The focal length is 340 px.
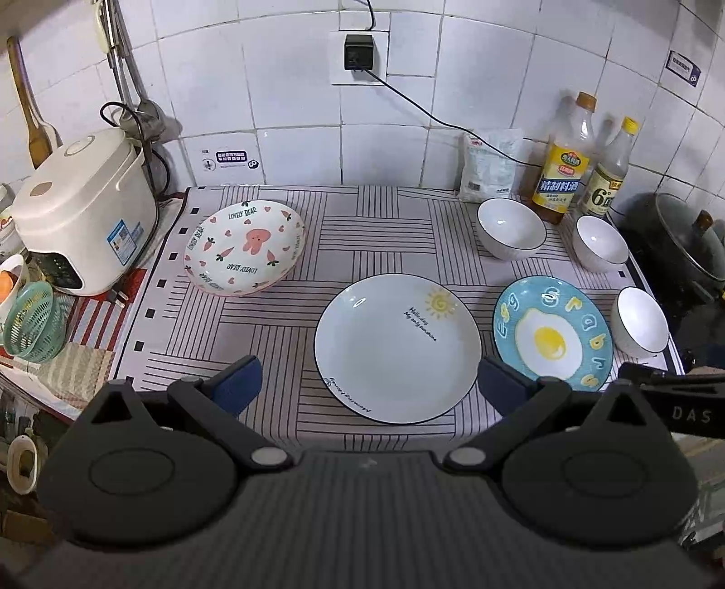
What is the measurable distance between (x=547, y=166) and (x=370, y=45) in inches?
14.21

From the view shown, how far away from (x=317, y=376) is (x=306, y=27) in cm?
48.4

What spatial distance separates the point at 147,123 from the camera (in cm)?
44.1

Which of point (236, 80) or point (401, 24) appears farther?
point (236, 80)

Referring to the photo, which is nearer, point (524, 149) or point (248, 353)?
point (248, 353)

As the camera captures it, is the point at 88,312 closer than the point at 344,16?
No

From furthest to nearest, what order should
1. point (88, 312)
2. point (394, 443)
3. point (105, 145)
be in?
1. point (88, 312)
2. point (105, 145)
3. point (394, 443)

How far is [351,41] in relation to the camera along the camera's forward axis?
350mm

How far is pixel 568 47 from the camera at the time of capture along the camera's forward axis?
0.374 meters

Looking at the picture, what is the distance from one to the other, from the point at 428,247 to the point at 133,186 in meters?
0.493

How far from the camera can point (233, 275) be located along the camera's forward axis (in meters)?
0.480

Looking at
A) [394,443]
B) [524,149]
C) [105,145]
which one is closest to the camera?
[394,443]

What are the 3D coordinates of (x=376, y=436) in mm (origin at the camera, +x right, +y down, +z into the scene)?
(13, 170, 352)

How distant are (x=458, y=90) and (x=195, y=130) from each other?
0.461 m

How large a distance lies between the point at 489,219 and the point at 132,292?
0.602 metres

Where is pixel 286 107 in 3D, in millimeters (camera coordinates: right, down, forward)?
(-128, -290, 497)

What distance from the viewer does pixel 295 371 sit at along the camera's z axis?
39.8 cm

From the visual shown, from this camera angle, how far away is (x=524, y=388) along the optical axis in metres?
0.096

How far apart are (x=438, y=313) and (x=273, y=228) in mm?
294

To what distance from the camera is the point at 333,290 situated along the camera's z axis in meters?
0.473

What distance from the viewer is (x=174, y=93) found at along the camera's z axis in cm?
44.9

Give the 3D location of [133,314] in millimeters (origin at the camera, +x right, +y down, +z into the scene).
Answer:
(-358, 47, 441)

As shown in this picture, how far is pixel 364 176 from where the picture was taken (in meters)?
0.615
